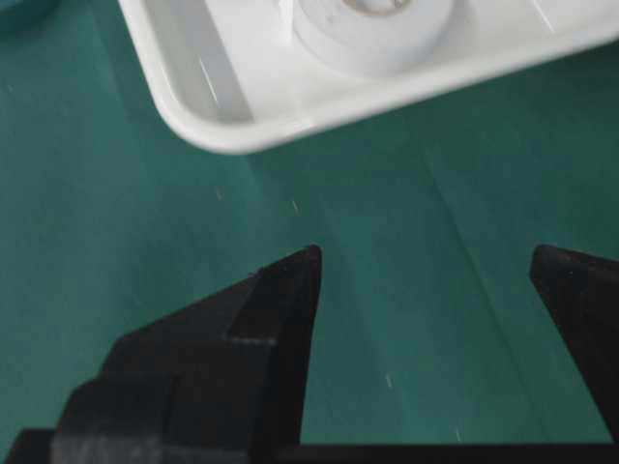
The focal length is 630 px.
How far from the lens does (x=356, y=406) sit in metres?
0.249

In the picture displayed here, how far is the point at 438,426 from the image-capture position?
248mm

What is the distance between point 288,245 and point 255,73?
0.086 meters

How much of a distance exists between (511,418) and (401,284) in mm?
68

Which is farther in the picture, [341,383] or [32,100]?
[32,100]

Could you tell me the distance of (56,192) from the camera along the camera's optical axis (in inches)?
10.69

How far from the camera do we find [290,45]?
0.990 ft

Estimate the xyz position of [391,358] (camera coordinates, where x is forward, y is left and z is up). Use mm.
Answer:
(256, -35, -48)

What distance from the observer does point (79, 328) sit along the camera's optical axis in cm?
25.3

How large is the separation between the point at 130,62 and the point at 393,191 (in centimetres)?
13.7

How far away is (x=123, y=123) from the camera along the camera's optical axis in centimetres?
28.5

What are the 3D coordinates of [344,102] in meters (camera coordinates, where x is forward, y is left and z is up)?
(0.248, -0.016, 0.055)

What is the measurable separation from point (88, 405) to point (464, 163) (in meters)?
0.241

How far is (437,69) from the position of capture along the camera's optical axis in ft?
0.845

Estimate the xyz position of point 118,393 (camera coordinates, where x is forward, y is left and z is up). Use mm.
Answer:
(79, 23, -19)

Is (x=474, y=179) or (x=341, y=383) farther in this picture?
(x=474, y=179)

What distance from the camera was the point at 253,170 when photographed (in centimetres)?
28.1

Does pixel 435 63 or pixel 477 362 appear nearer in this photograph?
pixel 477 362

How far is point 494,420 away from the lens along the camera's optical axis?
0.822ft

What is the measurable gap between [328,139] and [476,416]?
0.444ft

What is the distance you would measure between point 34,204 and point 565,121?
0.246 meters
